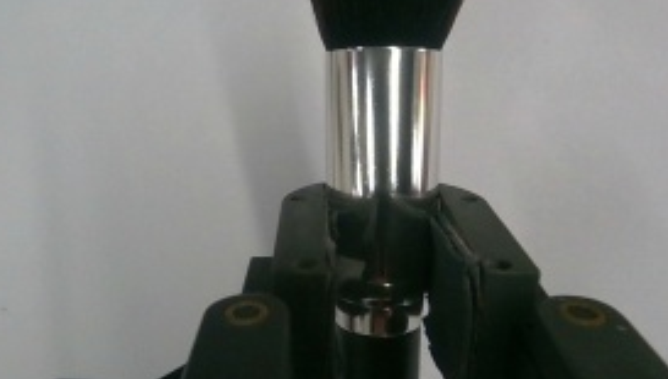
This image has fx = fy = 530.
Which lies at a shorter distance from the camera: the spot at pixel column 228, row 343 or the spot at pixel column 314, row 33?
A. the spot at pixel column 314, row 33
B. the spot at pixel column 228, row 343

B.

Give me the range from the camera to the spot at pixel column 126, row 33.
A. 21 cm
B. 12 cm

A.

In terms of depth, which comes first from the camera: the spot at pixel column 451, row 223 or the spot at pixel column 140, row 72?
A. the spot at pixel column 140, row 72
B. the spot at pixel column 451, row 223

B.

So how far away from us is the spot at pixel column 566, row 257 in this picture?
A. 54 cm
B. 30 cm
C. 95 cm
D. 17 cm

D.

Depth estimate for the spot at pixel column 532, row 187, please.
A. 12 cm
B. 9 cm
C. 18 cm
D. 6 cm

C.

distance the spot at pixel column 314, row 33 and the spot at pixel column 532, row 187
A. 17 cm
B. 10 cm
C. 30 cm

B.

